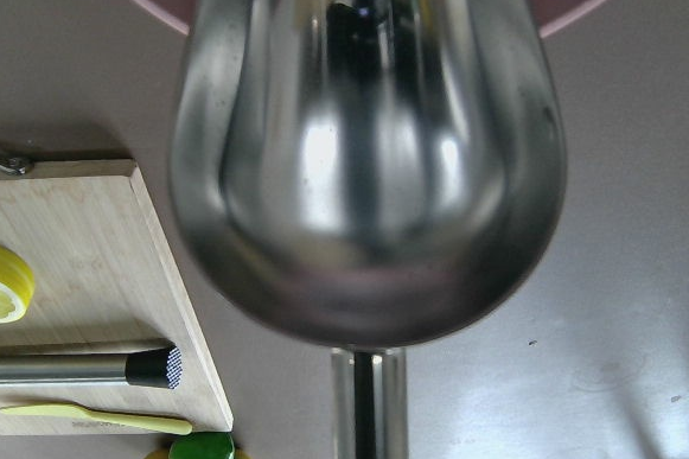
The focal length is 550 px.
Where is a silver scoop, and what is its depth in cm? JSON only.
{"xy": [367, 160], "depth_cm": 11.9}
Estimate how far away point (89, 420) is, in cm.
52.0
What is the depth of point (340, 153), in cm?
12.0
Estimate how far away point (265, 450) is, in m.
0.608
